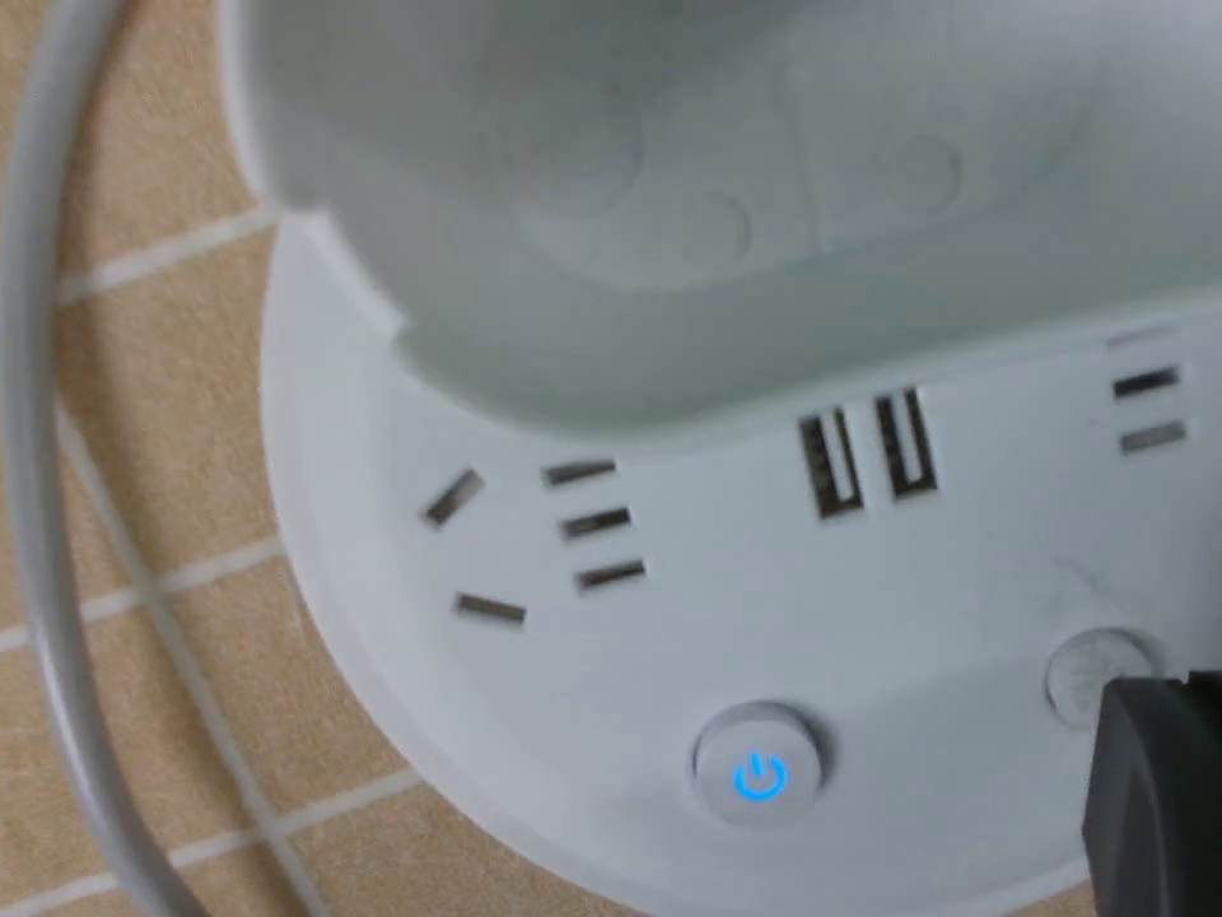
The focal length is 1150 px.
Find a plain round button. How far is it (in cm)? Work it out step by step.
Pixel: (1081, 670)
Edges: (1053, 710), (1136, 636)
Size in pixels = sqrt((1136 - 1053)**2 + (710 - 636)**2) = 111 px
Physical size ~ 1.4 cm
Distance from the camera = focal length * physical size / size in pixels = 1150 * 1.4 / 111 = 14.5 cm
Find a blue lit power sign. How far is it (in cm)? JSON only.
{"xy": [759, 764], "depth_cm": 14.3}
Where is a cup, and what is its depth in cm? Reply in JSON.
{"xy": [821, 190], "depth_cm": 12.8}
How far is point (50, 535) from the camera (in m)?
0.157
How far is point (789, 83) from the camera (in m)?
0.127
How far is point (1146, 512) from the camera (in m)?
0.140
